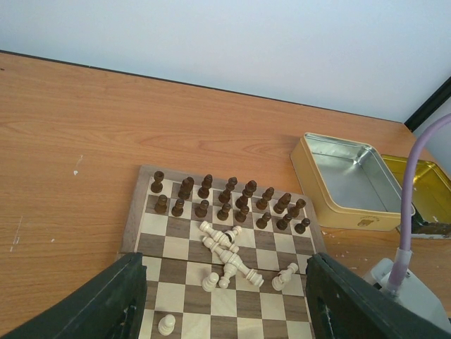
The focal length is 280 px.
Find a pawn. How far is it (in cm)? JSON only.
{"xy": [262, 222], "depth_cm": 39.3}
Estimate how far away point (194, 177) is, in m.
0.429
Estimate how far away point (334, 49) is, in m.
0.667
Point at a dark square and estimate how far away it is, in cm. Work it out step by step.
Pixel: (248, 300)
Edges: (249, 292), (249, 317)
Size in pixels = 317 − 292 = 25 px
Physical size ≈ 2.7 cm
Distance = focal length × physical size / size in pixels = 280 × 2.7 / 25 = 30.2 cm
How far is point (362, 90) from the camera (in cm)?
77.6
